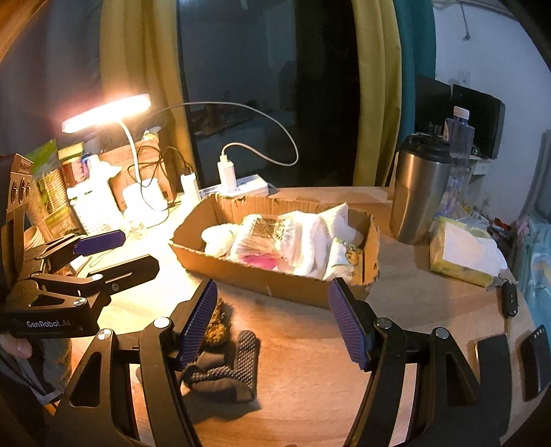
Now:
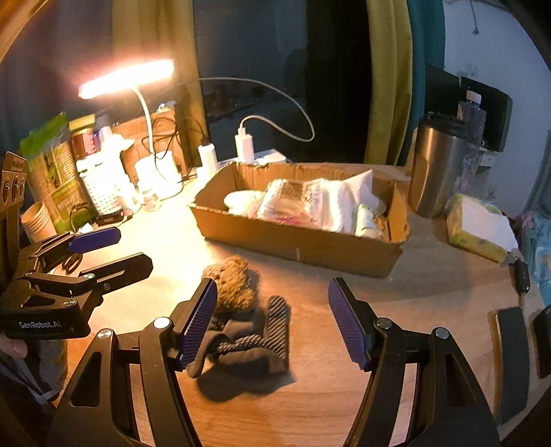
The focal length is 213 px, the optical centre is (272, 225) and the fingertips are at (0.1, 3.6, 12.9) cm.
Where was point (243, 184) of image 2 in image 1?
[223, 215]
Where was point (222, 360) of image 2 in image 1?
[195, 388]
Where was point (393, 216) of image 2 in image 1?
[369, 248]
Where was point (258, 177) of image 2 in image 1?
[236, 209]
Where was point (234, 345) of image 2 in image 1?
[206, 375]
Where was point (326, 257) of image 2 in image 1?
[296, 294]
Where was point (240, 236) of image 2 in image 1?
[215, 272]
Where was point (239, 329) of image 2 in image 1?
[211, 360]
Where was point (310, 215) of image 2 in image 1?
[280, 252]
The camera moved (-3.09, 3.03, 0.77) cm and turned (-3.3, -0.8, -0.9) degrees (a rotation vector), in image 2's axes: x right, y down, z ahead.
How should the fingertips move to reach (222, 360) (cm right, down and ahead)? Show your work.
In image 1: (195, 388)
Lens distortion: too large to triangulate
Estimated depth ≈ 14.8 cm
Right of the camera ≈ -4.1 cm
Down from the camera ≈ 11.4 cm
Offset = (right, down, depth) - fingertips = (-4.1, 11.4, 14.8) - (0.1, 3.6, 12.9) = (-4.2, 7.8, 1.9) cm
Between the fingers? no
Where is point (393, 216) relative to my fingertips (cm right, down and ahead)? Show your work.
In image 1: (369, 248)
Lens distortion: too large to triangulate
Estimated depth ≈ 24.2 cm
Right of the camera ≈ 15.7 cm
Down from the camera ≈ -1.2 cm
Offset = (right, down, depth) - fingertips = (15.7, -1.2, 24.2) - (0.1, 3.6, 12.9) = (15.6, -4.8, 11.3) cm
Between the fingers? no
